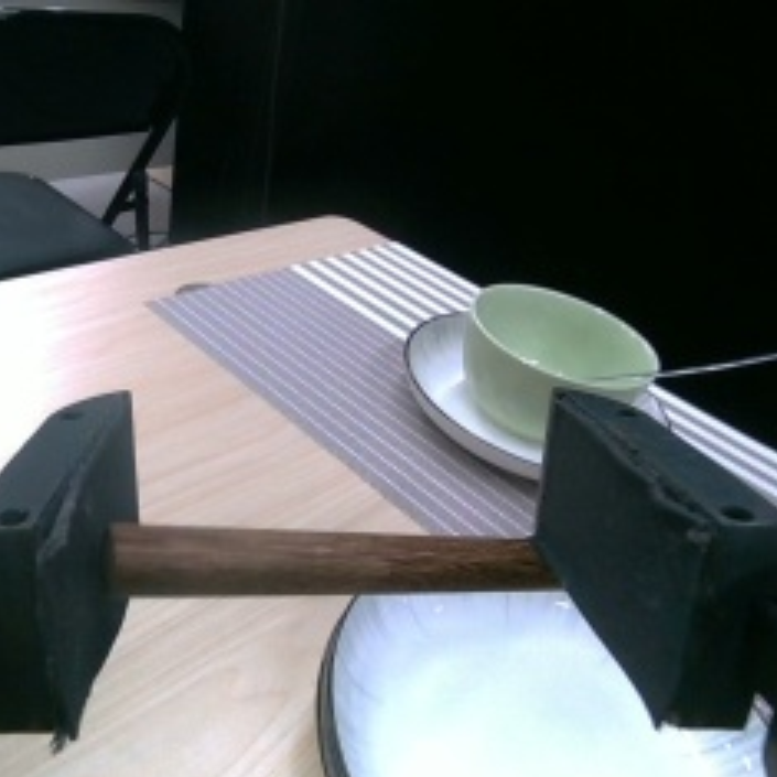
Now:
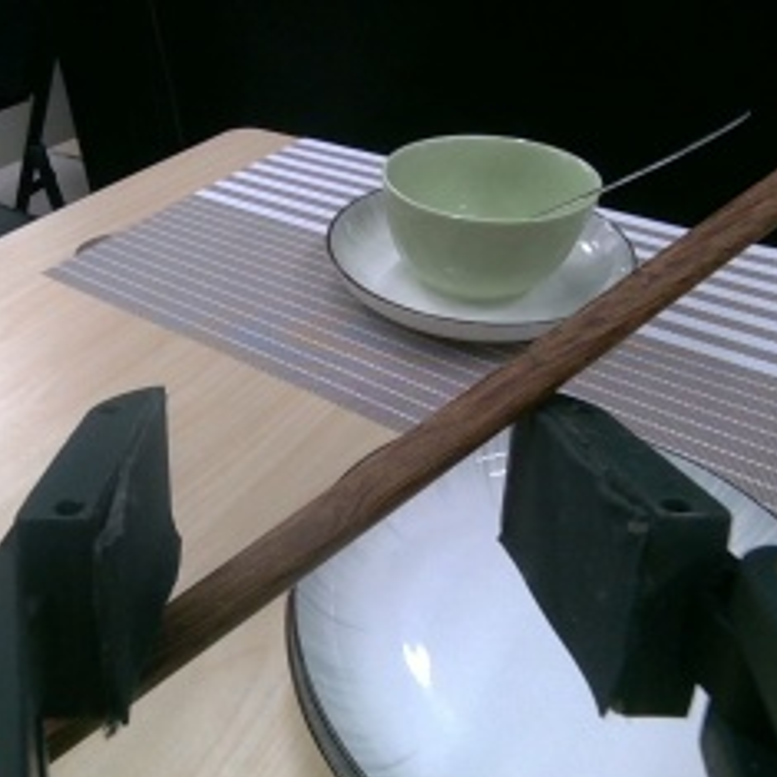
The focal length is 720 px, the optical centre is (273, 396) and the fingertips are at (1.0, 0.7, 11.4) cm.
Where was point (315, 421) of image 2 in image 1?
[362, 506]
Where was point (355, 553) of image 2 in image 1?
[384, 633]
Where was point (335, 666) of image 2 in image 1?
[353, 725]
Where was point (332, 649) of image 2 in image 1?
[352, 709]
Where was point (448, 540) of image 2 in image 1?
[463, 645]
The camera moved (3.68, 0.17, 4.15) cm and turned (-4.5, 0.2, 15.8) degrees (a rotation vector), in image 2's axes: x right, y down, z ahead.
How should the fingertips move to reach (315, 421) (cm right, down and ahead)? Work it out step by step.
In image 1: (362, 506)
Lens distortion: small
Corrected for the turn = (362, 506) rotated by (4.5, -0.2, -15.8) degrees = (377, 422)
Parallax in x = 377 - 315 = 62 px
Pixels from centre = 377 - 273 = 104 px
Depth = (focal length × move right - pixels from centre × move ahead) / parallax = (720 × 3.68 - 104 × 4.15) / 62 = (2649.6 - 431.6) / 62 = 2218 / 62 = 35.8 cm
Right of the camera = (x - centre x) × depth / focal length = (315 - 273) × 35.8 / 720 = 2.1 cm
Down from the camera = (y - centre y) × depth / focal length = (421 - 396) × 35.8 / 720 = 1.2 cm
From the fingertips = (right, down, depth) - fingertips = (2.1, 1.2, 35.8) - (1.0, 0.7, 11.4) = (1.1, 0.5, 24.4) cm
If I closed now, would that point be between the fingertips? no
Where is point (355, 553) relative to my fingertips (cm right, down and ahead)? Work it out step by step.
In image 1: (384, 633)
Lens distortion: small
Corrected for the turn = (384, 633) rotated by (4.5, -0.2, -15.8) degrees = (431, 535)
Parallax in x = 431 - 355 = 76 px
Pixels from centre = 431 - 273 = 158 px
Depth = (focal length × move right - pixels from centre × move ahead) / parallax = (720 × 3.68 - 158 × 4.15) / 76 = (2649.6 - 655.7) / 76 = 1993.9 / 76 = 26.2 cm
Right of the camera = (x - centre x) × depth / focal length = (355 - 273) × 26.2 / 720 = 3.0 cm
Down from the camera = (y - centre y) × depth / focal length = (553 - 396) × 26.2 / 720 = 5.7 cm
From the fingertips = (right, down, depth) - fingertips = (3.0, 5.7, 26.2) - (1.0, 0.7, 11.4) = (2.0, 5.0, 14.8) cm
If I closed now, would that point be between the fingertips? no
